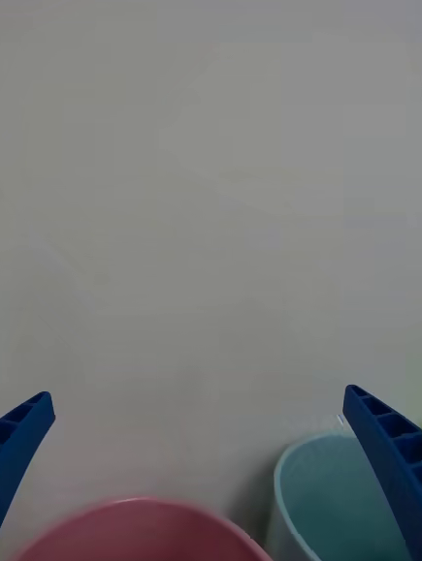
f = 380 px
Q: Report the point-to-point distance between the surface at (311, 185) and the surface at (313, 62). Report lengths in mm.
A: 80 mm.
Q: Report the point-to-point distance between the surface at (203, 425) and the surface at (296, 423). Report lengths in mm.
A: 89 mm.
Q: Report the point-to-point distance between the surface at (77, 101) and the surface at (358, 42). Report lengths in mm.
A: 193 mm.
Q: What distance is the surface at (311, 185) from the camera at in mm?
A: 281 mm.
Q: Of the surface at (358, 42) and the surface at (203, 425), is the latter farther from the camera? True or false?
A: True.
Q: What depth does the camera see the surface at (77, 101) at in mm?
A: 224 mm.
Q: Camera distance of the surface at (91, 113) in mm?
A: 228 mm.
